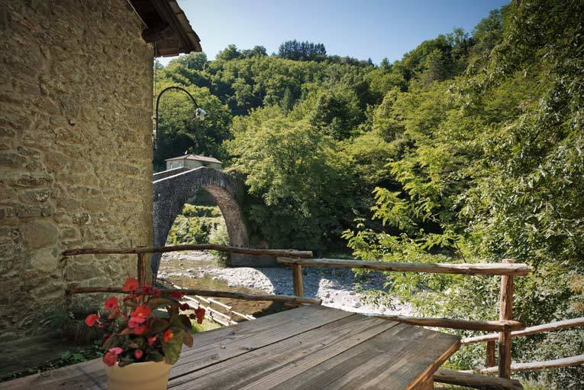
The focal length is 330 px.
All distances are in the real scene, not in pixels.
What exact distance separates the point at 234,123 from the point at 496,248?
2532 cm

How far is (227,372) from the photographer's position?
1.17 meters

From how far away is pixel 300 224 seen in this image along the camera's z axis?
48.7ft

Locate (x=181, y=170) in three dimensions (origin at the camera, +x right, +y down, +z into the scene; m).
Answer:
(-4.62, -1.00, 13.88)

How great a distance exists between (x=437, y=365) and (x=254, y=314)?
8009mm

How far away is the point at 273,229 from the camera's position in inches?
598

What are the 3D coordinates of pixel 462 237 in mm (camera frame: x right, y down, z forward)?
(2749, 684, 5375)

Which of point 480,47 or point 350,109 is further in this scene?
point 350,109

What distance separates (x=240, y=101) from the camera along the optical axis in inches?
1449

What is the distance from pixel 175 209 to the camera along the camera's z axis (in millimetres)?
11078

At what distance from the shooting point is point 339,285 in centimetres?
1304

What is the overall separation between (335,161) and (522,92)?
7.92 metres

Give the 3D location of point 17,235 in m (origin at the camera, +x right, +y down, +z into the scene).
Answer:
(-2.22, 0.32, 2.69)

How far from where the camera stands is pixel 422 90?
19.8 meters

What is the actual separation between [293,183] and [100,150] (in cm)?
1140

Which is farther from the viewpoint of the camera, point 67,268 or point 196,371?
point 67,268

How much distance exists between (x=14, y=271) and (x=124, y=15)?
2853 millimetres

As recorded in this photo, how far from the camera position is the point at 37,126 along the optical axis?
112 inches

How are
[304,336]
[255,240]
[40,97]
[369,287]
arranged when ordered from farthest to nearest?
1. [255,240]
2. [369,287]
3. [40,97]
4. [304,336]

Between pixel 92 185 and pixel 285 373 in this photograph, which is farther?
pixel 92 185

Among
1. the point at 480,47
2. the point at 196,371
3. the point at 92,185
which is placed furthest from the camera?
the point at 480,47

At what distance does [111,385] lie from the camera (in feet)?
2.58

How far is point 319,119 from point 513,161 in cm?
2031
